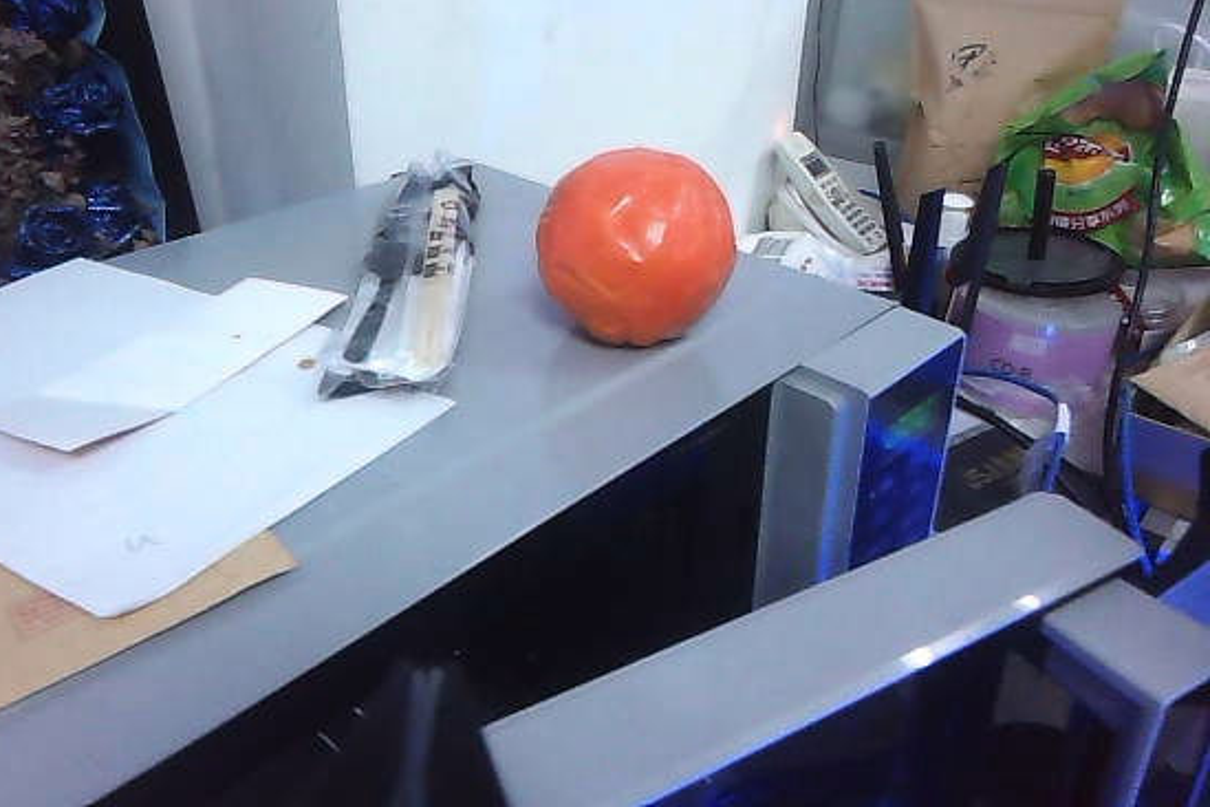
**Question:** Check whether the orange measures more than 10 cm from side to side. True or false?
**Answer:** False

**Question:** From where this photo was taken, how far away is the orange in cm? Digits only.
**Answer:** 35.1

